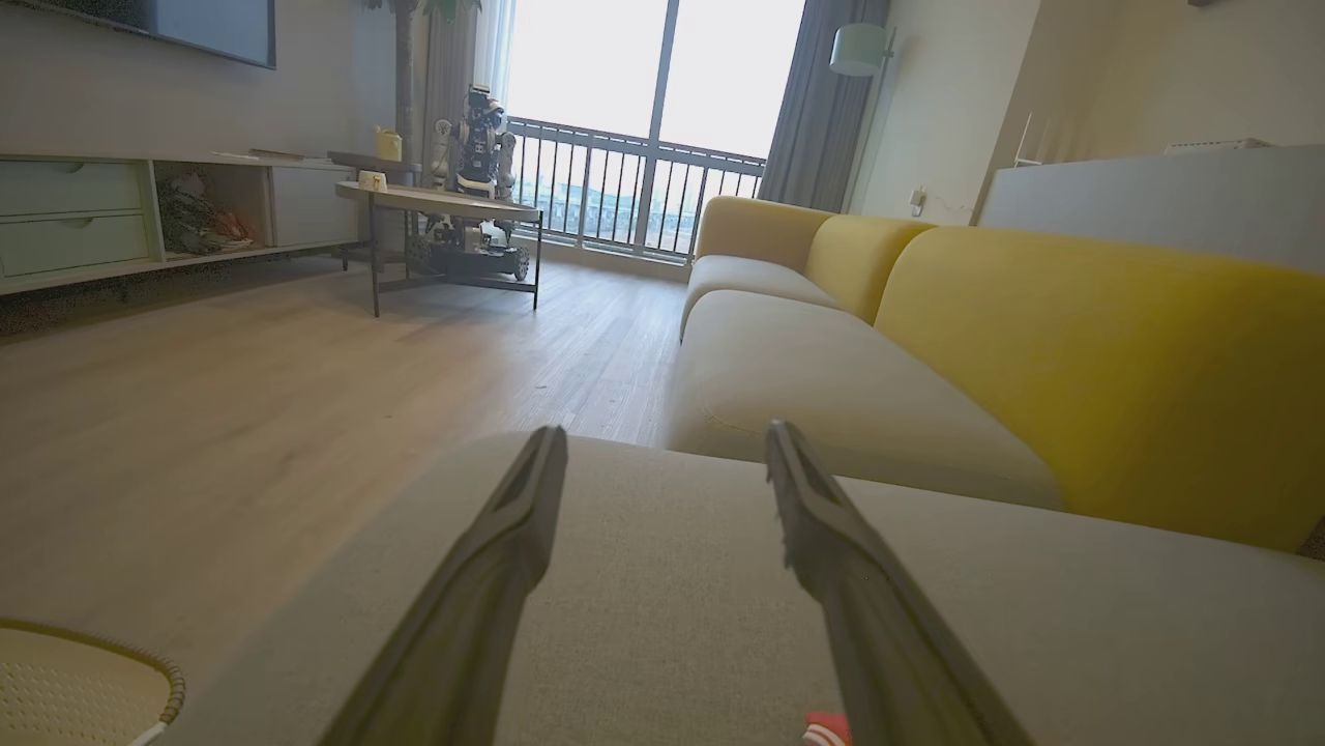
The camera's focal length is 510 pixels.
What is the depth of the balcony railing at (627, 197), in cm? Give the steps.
Actual span ~ 78.0 cm
Endpoints: (619, 250), (637, 138)
Apparent span = sqrt((637 - 619)**2 + (250 - 138)**2) = 113 px
Depth = focal length * actual span / apparent span = 510 * 78.0 / 113 = 352.0 cm
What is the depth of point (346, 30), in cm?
255.3
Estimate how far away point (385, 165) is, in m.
2.464
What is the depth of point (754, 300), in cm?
146.6
